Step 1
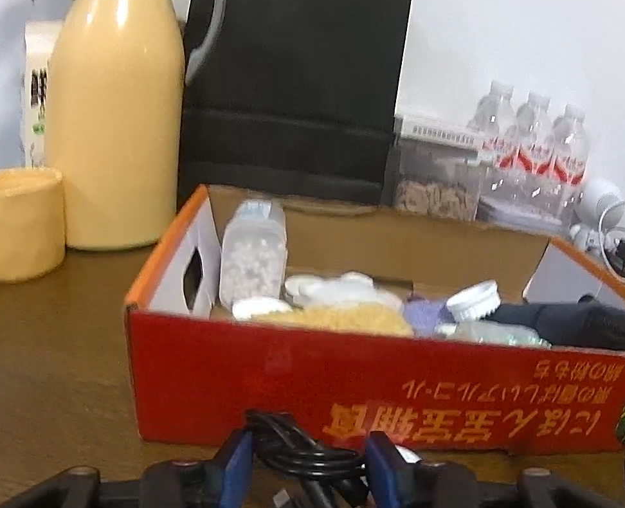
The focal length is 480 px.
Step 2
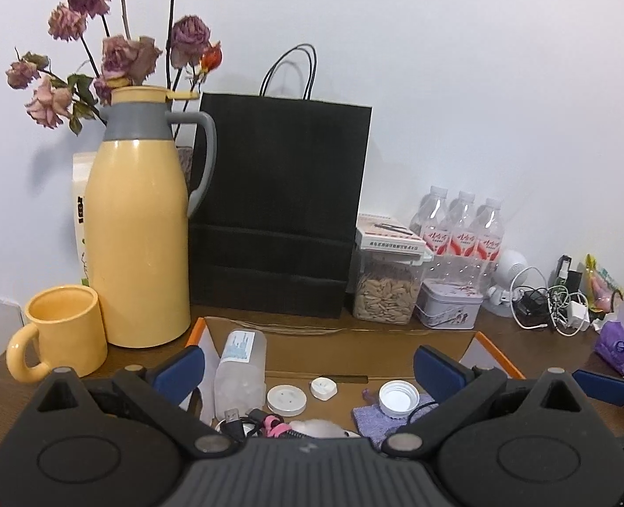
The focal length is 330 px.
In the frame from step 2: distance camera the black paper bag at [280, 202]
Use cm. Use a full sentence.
As far as I can tell, the black paper bag at [280, 202] is 47 centimeters from the camera.
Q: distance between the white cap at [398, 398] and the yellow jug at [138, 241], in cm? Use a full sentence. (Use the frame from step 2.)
The distance separating the white cap at [398, 398] and the yellow jug at [138, 241] is roughly 32 centimeters.
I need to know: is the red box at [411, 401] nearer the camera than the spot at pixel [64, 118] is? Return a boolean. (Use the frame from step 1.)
true
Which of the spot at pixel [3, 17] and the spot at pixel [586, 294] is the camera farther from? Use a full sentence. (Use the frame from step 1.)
Between the spot at pixel [3, 17] and the spot at pixel [586, 294], the one lying at greater depth is the spot at pixel [3, 17].
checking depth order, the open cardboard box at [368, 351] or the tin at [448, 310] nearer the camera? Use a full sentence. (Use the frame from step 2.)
Measured from the camera, the closer of the open cardboard box at [368, 351] and the tin at [448, 310] is the open cardboard box.
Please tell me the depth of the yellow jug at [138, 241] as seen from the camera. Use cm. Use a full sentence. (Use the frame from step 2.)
Seen from the camera, the yellow jug at [138, 241] lies at a depth of 33 centimeters.
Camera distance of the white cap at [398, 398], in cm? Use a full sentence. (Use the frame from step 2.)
From where the picture was taken, the white cap at [398, 398] is about 29 centimeters away.
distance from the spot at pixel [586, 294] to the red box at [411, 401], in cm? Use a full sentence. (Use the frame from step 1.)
The vector from the spot at pixel [586, 294] to the red box at [411, 401] has a length of 24 centimeters.
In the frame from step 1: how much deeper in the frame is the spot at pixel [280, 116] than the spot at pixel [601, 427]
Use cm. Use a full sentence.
The camera's distance to the spot at pixel [280, 116] is greater than its distance to the spot at pixel [601, 427] by 32 centimeters.
